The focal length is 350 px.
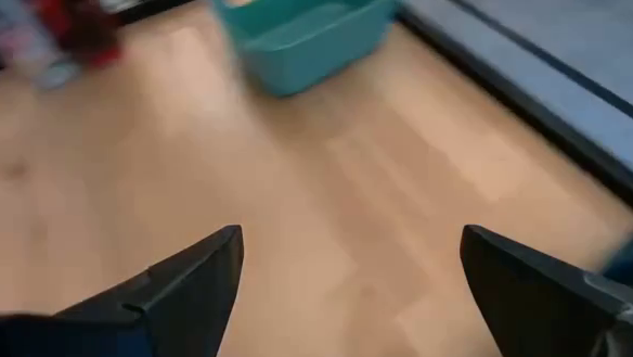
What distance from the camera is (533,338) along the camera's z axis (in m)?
0.076

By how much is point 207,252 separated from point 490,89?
40.3 centimetres

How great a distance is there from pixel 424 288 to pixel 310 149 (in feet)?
0.586

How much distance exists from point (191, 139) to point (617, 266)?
41.1 cm

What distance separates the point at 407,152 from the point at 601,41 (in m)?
1.957

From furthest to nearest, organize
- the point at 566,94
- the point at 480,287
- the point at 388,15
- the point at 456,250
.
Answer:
1. the point at 566,94
2. the point at 388,15
3. the point at 456,250
4. the point at 480,287

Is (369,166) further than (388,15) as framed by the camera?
No

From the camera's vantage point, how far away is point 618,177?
1.038 feet

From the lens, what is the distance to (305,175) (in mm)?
359

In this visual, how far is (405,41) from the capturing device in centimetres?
45.7

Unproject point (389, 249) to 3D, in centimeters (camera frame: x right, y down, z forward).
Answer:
(6.5, 6.3, 31.0)

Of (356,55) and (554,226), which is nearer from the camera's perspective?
(554,226)

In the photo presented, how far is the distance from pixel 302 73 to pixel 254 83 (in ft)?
0.251

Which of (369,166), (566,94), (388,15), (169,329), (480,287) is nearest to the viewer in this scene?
(169,329)

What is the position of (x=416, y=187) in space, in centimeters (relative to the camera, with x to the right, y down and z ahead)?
(9.8, 0.8, 34.1)

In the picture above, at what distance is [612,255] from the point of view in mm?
290

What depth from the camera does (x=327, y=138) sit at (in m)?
0.383

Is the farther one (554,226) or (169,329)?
(554,226)

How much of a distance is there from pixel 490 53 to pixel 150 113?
1720mm

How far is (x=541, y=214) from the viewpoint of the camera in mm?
315

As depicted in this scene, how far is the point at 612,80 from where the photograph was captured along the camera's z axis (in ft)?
5.061

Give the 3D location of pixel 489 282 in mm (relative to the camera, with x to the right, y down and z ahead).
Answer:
(46, 27, 91)

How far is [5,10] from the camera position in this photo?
37.9 centimetres
